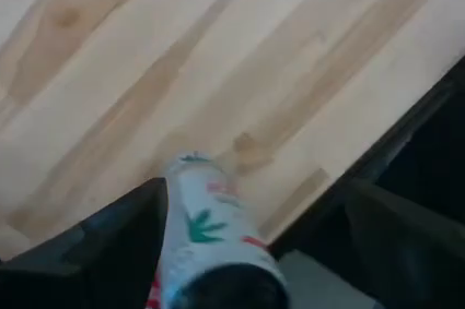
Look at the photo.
- required lateral move for the green leaf located at (205, 238): Left.
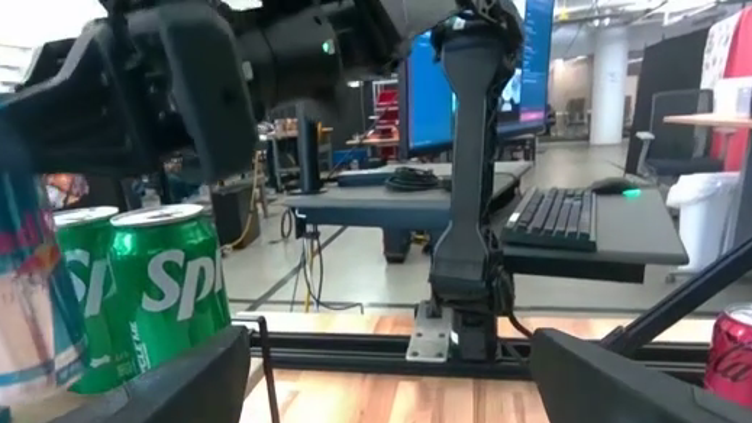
- required lateral move for the green cans located at (171, 283): Left.
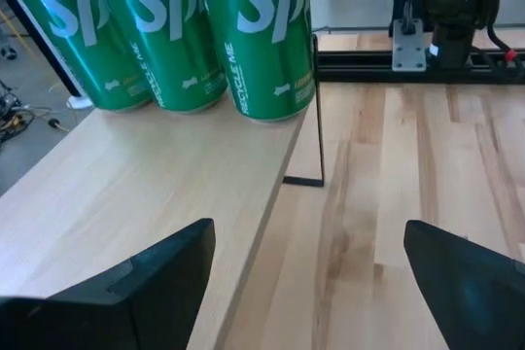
- required lateral move for the shelf board located at (143, 185): Left.
